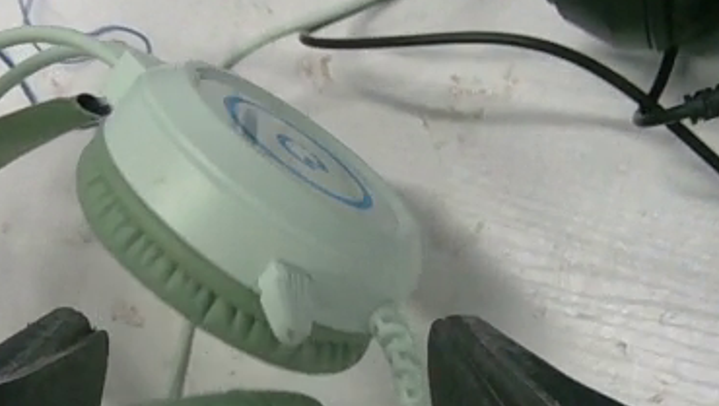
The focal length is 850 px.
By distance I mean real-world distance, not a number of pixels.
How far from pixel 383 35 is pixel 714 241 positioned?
14.8 centimetres

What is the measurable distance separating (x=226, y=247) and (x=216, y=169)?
0.063 ft

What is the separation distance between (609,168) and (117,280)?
214 mm

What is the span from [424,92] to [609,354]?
0.119 meters

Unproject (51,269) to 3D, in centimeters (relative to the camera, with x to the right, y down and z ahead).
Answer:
(-14.9, 3.2, 39.5)

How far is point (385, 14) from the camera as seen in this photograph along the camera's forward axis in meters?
0.346

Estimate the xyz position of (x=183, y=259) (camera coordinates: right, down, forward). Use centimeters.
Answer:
(-4.5, 1.4, 20.9)

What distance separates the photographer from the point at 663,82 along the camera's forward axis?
0.898 feet

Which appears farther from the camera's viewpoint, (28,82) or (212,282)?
(28,82)

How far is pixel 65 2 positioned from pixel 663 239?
1.083 ft

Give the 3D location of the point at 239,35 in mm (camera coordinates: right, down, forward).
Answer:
(-55, -75, 380)

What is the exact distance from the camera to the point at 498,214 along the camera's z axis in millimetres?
300

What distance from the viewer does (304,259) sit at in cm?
21.3

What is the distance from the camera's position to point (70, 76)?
42.6 centimetres

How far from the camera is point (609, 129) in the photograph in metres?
0.290

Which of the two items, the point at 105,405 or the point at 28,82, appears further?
the point at 28,82

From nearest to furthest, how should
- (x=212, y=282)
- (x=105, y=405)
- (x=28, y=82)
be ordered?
(x=212, y=282) → (x=105, y=405) → (x=28, y=82)

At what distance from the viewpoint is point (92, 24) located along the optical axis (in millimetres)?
431

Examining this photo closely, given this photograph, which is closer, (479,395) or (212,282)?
(479,395)

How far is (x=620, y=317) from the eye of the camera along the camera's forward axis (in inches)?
10.68

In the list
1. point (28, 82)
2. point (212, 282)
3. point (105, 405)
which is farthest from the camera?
point (28, 82)

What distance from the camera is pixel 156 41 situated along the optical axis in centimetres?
40.5

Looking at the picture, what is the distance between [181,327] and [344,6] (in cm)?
15.0
